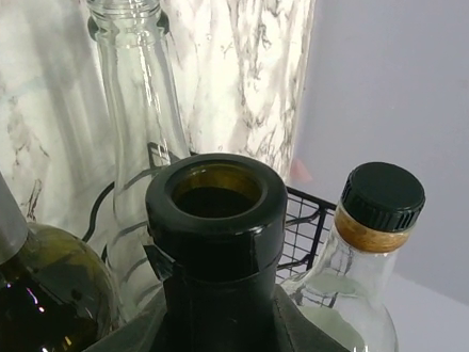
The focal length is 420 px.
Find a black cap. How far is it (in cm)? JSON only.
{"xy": [383, 195], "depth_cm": 14.9}
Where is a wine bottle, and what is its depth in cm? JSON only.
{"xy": [20, 298], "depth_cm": 14.5}
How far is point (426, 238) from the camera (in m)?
0.556
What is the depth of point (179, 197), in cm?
9.9
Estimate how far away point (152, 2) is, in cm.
16.2
